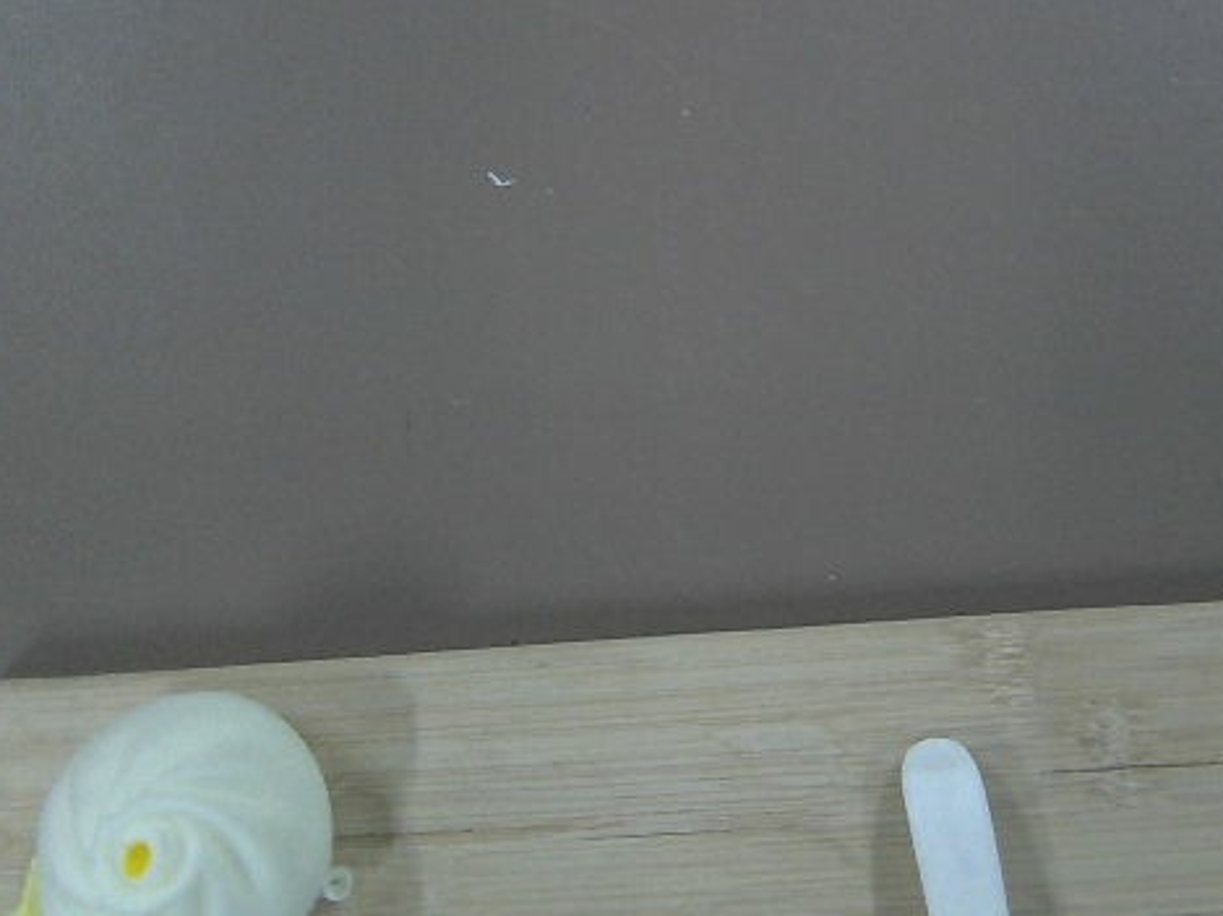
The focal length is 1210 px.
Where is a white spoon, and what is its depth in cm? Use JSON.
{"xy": [947, 812], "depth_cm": 25.7}
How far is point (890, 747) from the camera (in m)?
0.271
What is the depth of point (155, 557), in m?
0.304
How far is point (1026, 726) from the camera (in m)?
0.271
